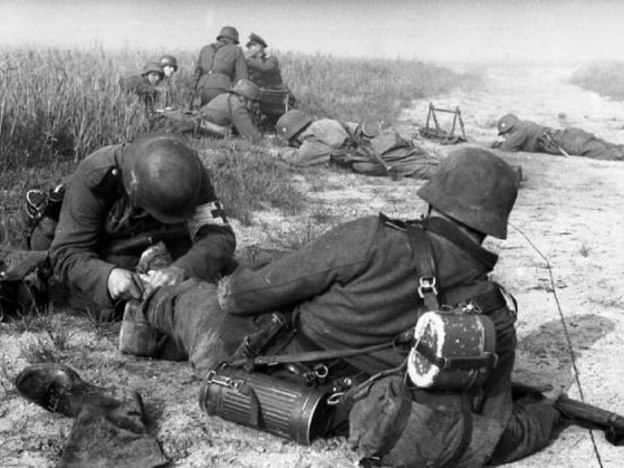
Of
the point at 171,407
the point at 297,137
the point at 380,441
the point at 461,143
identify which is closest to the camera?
the point at 380,441

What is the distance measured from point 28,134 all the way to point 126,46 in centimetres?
826

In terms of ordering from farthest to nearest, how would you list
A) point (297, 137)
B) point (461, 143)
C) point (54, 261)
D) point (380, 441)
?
point (461, 143)
point (297, 137)
point (54, 261)
point (380, 441)

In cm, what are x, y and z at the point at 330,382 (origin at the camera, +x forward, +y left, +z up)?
(343, -8, -65)

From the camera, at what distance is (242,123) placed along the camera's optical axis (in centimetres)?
1161

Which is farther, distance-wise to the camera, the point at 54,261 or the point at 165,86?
the point at 165,86

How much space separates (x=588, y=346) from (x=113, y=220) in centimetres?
303

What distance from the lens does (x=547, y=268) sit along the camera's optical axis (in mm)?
6366

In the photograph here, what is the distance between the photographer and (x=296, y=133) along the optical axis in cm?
1111

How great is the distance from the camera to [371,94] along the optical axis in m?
19.8

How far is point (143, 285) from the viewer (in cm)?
446

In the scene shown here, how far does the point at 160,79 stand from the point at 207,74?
1.26m

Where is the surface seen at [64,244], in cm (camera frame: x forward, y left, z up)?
(462, 146, -6)

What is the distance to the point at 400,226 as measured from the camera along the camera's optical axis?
10.3 ft

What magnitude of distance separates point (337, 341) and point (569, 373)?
174 cm

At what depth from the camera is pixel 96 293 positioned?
447 centimetres

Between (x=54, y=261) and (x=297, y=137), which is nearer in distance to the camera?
(x=54, y=261)

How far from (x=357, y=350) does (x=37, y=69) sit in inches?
307

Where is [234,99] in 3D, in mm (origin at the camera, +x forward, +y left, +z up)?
(11839, 1167, 2030)

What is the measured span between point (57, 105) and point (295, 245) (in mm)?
3507

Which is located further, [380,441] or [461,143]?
[461,143]

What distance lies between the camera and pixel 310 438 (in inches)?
131

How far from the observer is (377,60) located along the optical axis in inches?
1269
